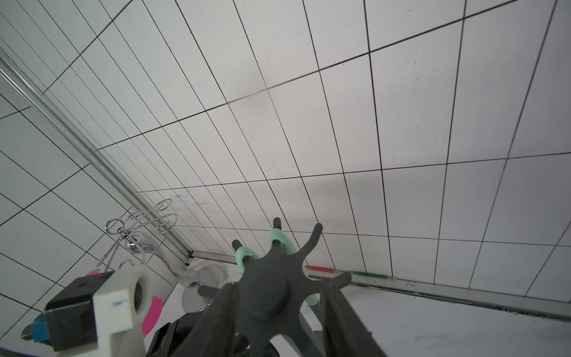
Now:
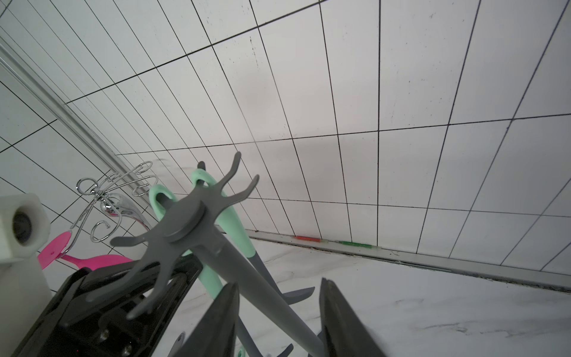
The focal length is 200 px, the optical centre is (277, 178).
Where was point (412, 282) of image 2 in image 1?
[432, 316]
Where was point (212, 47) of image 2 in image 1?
[228, 105]
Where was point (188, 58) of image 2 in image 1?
[207, 113]
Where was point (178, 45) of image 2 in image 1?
[198, 103]
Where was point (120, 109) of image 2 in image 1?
[145, 154]
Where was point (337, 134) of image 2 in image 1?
[343, 172]
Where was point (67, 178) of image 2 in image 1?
[94, 217]
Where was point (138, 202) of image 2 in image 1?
[159, 238]
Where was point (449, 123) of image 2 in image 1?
[447, 162]
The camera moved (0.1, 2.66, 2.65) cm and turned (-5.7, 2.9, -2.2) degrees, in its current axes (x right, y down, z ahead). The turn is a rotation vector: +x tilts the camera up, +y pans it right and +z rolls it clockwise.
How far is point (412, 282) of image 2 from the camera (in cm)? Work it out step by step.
Same point in image 1: (432, 316)
Lens distortion: small, but non-square pixels can throw off triangulation
Depth by eye ≈ 40.0 cm
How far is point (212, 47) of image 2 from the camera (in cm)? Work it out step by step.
Same point in image 1: (228, 105)
Lens distortion: small, but non-square pixels can throw off triangulation
Depth by eye ≈ 28.9 cm
